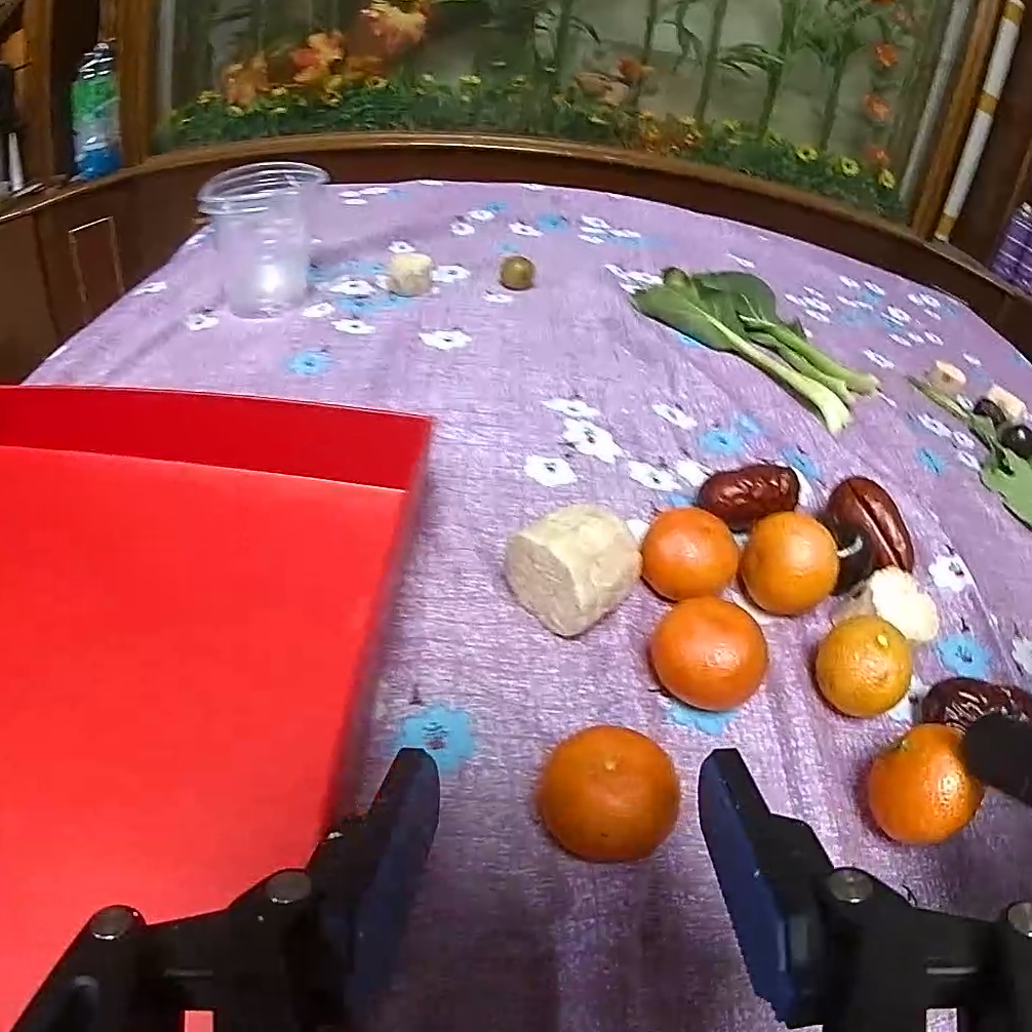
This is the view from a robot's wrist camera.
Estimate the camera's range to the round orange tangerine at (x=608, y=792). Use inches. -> Around 5.4 inches.
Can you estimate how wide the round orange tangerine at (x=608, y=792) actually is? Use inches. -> 1.4 inches or so.
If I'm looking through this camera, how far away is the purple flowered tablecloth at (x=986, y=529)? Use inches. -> The camera is 11.3 inches from the purple flowered tablecloth at (x=986, y=529).
